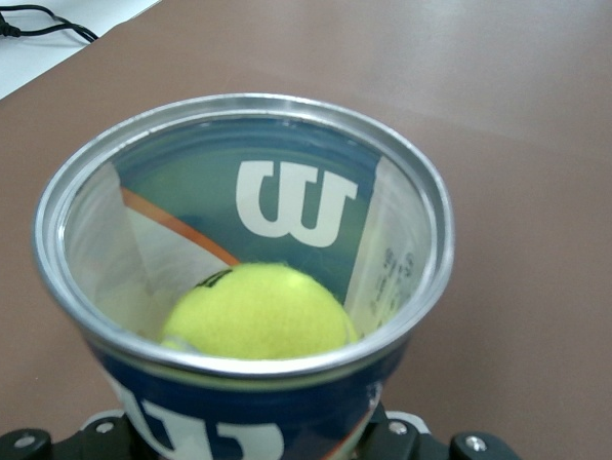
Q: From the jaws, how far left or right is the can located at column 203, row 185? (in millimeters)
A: 17 left
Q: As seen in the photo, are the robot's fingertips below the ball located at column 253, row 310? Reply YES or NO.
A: YES
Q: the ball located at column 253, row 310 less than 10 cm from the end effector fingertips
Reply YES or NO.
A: YES
